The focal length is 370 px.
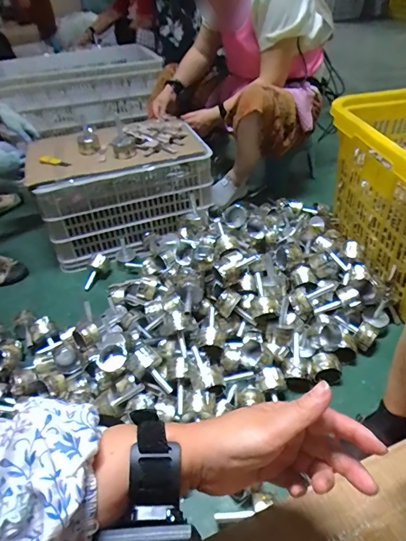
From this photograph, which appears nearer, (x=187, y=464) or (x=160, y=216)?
(x=187, y=464)

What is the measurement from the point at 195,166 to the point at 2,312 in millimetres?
717

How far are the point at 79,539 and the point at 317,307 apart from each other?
0.748 metres

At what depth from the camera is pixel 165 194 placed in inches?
43.53

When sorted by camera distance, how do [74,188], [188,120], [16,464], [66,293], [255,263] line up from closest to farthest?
[16,464]
[255,263]
[74,188]
[66,293]
[188,120]

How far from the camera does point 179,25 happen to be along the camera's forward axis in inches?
59.10

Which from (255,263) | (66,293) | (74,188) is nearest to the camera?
(255,263)

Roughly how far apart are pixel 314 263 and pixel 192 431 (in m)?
0.690

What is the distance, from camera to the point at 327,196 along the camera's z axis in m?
1.540

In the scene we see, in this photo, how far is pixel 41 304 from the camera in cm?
113.5

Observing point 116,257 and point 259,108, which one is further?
point 116,257

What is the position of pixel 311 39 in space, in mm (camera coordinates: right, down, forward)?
(332, -708, 1145)

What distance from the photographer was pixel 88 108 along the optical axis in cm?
168.5

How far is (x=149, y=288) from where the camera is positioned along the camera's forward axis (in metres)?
0.914

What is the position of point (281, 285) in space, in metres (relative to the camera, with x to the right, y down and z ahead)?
(0.186, 0.035, 0.888)

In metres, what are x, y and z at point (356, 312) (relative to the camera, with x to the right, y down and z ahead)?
(0.366, 0.100, 0.890)

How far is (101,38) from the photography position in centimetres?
196.3

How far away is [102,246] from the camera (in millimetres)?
1172

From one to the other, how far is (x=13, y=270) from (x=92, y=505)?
1082 millimetres

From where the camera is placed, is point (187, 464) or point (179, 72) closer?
point (187, 464)

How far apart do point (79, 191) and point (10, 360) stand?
47.1 centimetres

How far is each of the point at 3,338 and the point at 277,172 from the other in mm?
1128

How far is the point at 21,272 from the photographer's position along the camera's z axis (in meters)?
1.192
